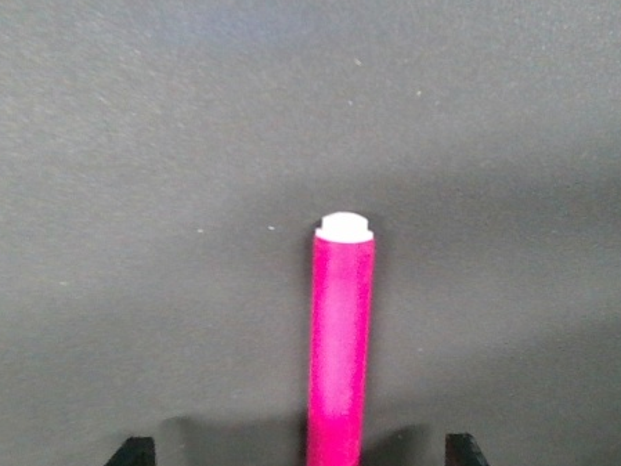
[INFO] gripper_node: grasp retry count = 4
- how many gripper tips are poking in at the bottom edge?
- Two tips
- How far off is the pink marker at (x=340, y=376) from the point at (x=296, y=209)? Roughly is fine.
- Approx. 5 centimetres
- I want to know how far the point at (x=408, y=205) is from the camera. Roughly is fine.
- Approx. 15 centimetres
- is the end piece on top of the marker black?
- No, the end piece is white.
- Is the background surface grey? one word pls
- Yes
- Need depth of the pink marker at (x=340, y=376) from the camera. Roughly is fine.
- Approx. 14 centimetres
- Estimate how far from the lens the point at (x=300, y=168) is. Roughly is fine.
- Approx. 15 centimetres
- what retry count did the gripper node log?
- The gripper node logged a grasp retry count of 4.
